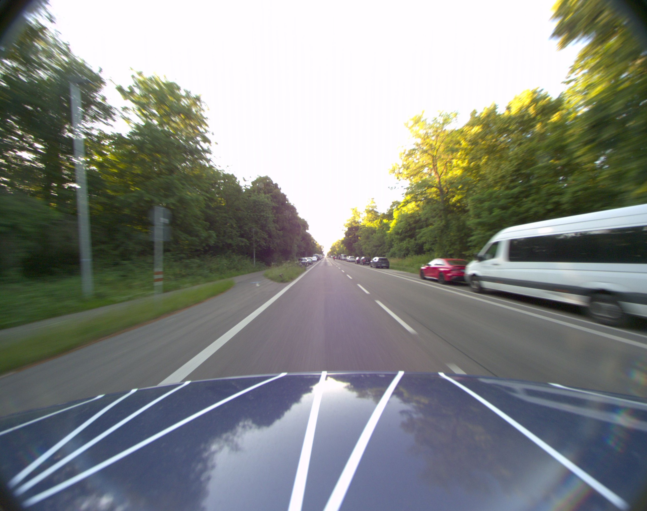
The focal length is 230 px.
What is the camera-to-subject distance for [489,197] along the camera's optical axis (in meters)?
19.2

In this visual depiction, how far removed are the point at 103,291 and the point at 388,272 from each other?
66.0 feet

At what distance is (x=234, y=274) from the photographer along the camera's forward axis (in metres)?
21.3

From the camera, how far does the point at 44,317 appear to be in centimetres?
707

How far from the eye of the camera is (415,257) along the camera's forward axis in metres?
33.6

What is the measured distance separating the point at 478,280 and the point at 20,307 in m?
15.9

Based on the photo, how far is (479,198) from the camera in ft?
64.2

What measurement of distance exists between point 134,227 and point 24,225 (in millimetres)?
7885

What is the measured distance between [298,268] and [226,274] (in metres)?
6.74

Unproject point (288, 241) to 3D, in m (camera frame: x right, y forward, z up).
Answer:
(-5.87, 37.10, 2.73)

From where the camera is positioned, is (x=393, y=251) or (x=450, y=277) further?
(x=393, y=251)

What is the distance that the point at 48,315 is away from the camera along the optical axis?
7.23 m

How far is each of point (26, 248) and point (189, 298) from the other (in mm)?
7444

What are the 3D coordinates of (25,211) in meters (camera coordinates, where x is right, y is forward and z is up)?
(-12.05, 9.15, 1.87)

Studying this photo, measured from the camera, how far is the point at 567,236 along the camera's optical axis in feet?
19.4

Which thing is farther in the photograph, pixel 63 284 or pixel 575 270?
pixel 63 284

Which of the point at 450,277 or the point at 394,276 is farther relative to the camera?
the point at 394,276

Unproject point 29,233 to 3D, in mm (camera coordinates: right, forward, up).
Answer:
(-11667, 8969, 975)

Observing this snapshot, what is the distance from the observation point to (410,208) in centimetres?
4092

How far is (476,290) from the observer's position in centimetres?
938

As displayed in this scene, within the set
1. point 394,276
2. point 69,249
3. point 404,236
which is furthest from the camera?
point 404,236

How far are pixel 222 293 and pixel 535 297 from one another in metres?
11.7

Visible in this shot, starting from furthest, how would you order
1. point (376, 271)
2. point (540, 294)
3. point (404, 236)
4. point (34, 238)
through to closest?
point (404, 236)
point (376, 271)
point (34, 238)
point (540, 294)
